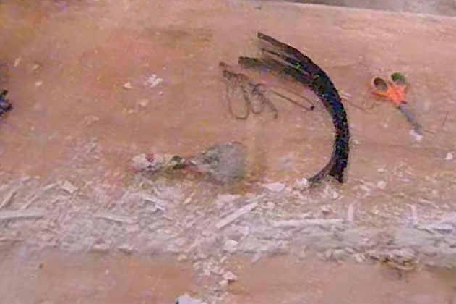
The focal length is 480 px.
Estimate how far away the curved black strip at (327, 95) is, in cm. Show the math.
Edge pixels: (258, 32), (344, 178)
Actual span ≈ 26.9 cm
Apparent span = √((344 − 258)² + (178 − 32)²) = 169 px
Depth = focal length × actual span ÷ apparent span = 480 × 26.9 ÷ 169 = 76.4 cm
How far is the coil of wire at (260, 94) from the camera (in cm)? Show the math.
Edge pixels: (218, 65), (314, 108)
Actual span ≈ 16.5 cm
Apparent span = √((314 − 218)² + (108 − 65)²) = 105 px
Depth = focal length × actual span ÷ apparent span = 480 × 16.5 ÷ 105 = 75.4 cm
